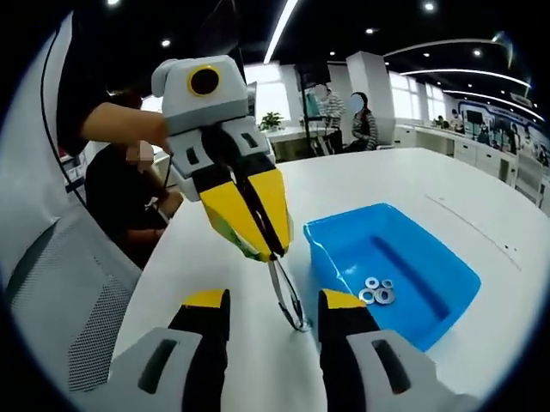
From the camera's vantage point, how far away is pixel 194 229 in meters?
0.33

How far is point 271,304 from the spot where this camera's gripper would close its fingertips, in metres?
0.06

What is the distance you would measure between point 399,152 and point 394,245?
710mm

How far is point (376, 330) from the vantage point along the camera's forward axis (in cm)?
6.0

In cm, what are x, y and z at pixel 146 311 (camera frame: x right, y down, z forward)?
(-16.3, 12.8, 15.8)

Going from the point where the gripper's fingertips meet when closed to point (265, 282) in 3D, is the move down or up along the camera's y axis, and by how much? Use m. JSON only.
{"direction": "down", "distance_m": 0.022}

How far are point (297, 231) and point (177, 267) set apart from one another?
7.60 inches

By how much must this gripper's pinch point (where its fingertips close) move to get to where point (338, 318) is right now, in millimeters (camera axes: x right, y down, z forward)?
(27, -8, -51)

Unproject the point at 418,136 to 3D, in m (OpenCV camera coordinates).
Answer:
(2.211, -1.144, 2.002)

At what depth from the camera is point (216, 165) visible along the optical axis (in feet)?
0.36

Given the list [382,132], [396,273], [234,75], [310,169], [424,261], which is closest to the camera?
[234,75]

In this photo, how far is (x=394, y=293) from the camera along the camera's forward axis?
14.2 centimetres

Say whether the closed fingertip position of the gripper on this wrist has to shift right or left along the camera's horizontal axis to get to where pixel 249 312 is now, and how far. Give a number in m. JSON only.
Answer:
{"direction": "left", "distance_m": 0.030}

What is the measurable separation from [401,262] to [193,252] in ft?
0.97

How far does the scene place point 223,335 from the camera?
0.06m

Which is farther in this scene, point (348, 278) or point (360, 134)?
point (360, 134)

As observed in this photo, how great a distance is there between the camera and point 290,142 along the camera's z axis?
2.71m

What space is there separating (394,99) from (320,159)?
5060 mm

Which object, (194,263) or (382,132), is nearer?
(194,263)

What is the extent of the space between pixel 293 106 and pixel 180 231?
439.2 cm

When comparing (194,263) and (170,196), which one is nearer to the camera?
(194,263)

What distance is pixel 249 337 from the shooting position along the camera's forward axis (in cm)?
13.4

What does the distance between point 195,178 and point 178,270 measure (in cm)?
19.0

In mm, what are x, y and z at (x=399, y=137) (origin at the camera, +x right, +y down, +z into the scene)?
(2082, -1213, 2372)

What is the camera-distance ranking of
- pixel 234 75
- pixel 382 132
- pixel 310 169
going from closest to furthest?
1. pixel 234 75
2. pixel 310 169
3. pixel 382 132

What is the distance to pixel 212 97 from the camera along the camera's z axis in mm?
122

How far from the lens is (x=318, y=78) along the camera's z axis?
1409 millimetres
